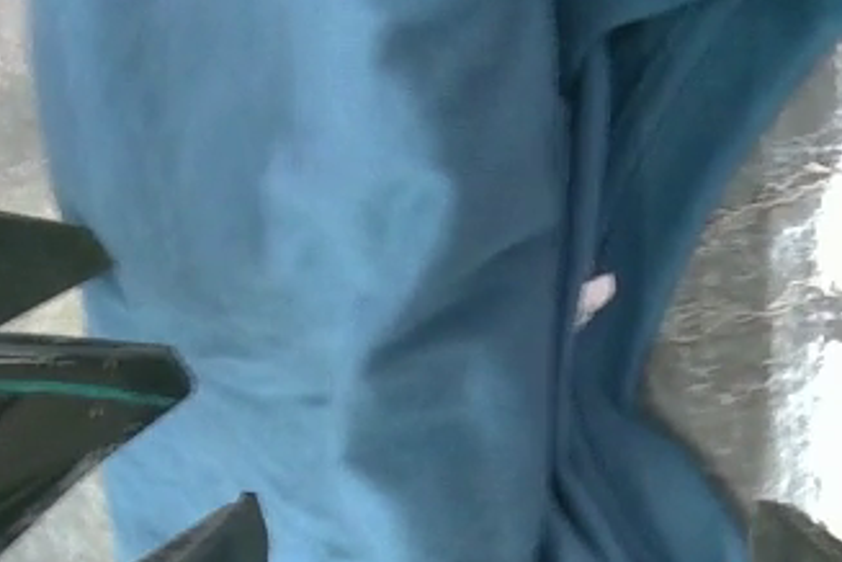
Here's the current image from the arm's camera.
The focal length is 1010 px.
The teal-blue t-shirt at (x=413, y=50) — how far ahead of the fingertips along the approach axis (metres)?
0.056
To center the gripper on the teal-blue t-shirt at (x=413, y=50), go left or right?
left
